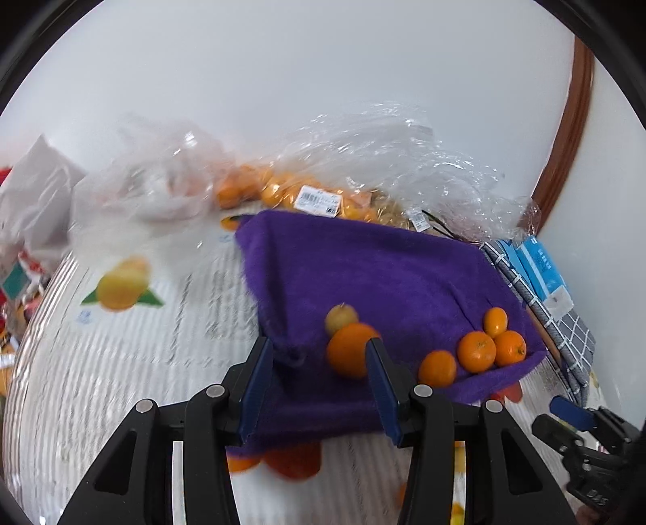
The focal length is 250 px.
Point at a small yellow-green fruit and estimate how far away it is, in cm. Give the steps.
Pixel: (341, 318)
Edges: (325, 326), (354, 309)
Span in the image = sqrt((354 - 325)^2 + (326 - 309)^2) = 34 px
Physical span: about 2.6 cm
Depth = focal length * physical span / span in the image = 250 * 2.6 / 34 = 19.1 cm
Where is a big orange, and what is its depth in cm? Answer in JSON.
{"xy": [351, 351], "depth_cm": 15.2}
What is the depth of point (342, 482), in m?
0.118
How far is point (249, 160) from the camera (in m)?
0.338
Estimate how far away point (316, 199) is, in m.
0.323
